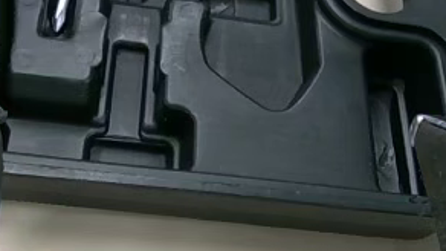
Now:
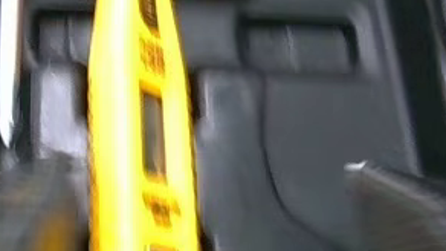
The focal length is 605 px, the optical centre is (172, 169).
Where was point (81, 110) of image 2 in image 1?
[103, 12]
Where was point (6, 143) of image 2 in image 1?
[61, 22]
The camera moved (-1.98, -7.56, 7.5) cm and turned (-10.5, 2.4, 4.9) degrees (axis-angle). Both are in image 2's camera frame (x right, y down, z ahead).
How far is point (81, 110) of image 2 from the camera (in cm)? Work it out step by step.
In image 1: (103, 12)
Lens distortion: small
Without the rotation = (103, 12) rotated by (10.5, -2.4, -4.9) degrees = (52, -107)
Shift in y = -107 - 110 = -217 px
Pixels from centre = -107 - 169 = -276 px
Depth = (focal length × move down - pixels from centre × move ahead) / shift = (605 × (-7.56) - (-276) × 7.5) / (-217) = (-4573.8 - (-2070)) / (-217) = -2503.8 / (-217) = 11.5 cm
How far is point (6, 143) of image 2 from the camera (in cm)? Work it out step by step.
In image 1: (61, 22)
Lens distortion: small
Without the rotation = (61, 22) rotated by (10.5, -2.4, -4.9) degrees = (9, -92)
Shift in y = -92 - 143 = -235 px
Pixels from centre = -92 - 169 = -261 px
Depth = (focal length × move down - pixels from centre × move ahead) / shift = (605 × (-7.56) - (-261) × 7.5) / (-235) = (-4573.8 - (-1957.5)) / (-235) = -2616.3 / (-235) = 11.1 cm
